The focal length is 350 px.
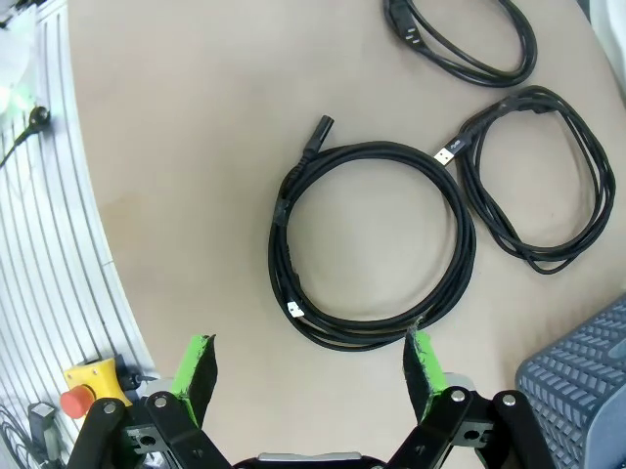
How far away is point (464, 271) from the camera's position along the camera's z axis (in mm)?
272

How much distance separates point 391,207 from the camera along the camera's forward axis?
0.282 metres

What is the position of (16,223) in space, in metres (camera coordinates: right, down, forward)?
(-0.468, -0.030, 0.417)

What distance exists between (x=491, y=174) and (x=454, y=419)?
25.5 cm

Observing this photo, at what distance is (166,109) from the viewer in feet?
0.912

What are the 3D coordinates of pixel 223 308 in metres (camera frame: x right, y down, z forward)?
(-0.073, 0.054, 0.281)

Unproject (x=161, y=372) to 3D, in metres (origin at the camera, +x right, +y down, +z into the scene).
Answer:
(-0.135, 0.117, 0.282)

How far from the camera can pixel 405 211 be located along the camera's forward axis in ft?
0.924

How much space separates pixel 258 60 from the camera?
0.278m

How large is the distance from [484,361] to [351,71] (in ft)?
0.931

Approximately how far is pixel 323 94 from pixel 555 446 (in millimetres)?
364

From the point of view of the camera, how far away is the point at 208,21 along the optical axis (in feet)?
0.908

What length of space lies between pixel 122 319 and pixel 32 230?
208 mm

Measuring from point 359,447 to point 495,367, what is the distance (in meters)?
0.145

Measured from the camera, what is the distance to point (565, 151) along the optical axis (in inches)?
11.17

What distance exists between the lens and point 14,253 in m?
0.418

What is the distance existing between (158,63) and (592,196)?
449 mm

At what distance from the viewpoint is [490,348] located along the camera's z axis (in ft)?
0.934
